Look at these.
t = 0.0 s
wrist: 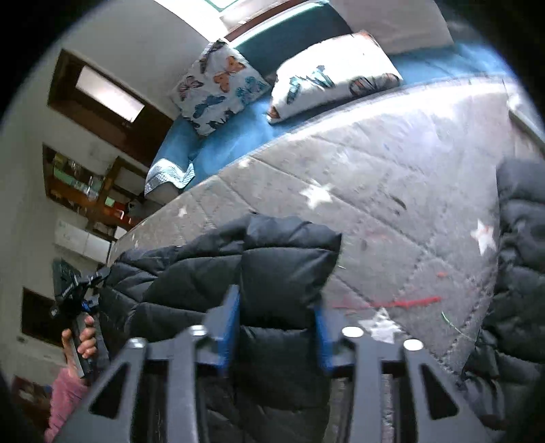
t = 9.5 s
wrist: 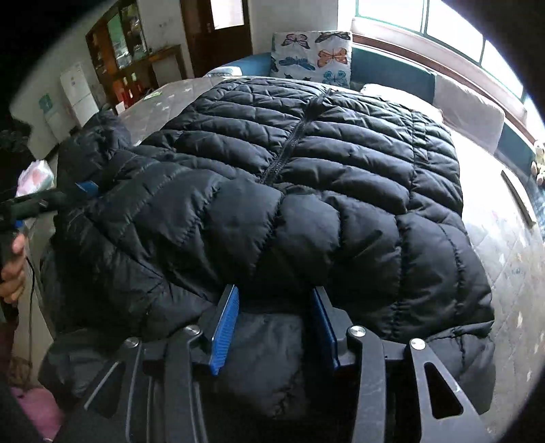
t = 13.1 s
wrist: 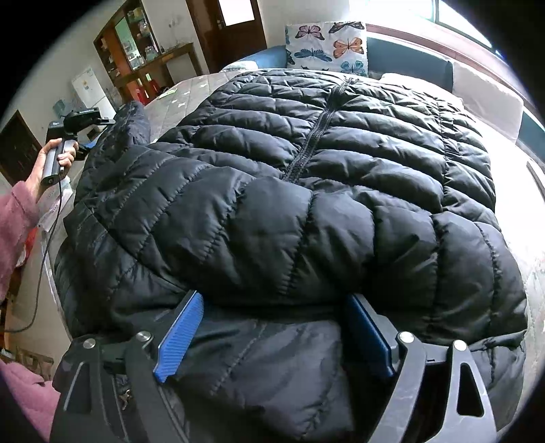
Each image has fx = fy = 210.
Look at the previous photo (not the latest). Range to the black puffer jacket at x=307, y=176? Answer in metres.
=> 0.185 meters
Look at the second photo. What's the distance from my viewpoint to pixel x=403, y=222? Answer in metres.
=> 0.128 meters
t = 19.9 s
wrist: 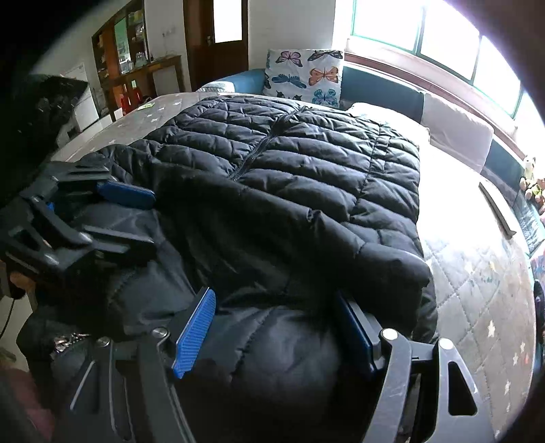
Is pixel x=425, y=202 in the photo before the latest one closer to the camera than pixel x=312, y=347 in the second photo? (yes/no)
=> No
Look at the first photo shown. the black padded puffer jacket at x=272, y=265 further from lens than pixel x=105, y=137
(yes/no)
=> No
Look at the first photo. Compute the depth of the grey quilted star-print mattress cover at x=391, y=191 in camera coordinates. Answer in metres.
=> 0.133 meters
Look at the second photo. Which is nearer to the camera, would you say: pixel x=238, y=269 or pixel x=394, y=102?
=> Pixel x=238, y=269
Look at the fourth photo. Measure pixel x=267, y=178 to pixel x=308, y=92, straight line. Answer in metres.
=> 1.480 meters
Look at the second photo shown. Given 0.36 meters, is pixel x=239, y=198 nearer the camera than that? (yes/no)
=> Yes
